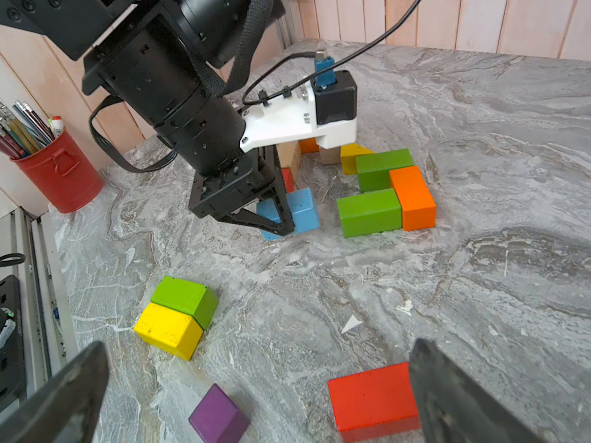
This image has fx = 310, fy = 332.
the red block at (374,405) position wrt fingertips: right: 0.073 m; down: 0.126 m; forward: 0.060 m
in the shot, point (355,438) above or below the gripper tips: below
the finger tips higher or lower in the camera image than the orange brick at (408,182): lower
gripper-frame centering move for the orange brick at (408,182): right: 0.153 m; down: 0.062 m
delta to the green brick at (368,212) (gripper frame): right: 0.107 m; down: 0.082 m; forward: 0.211 m
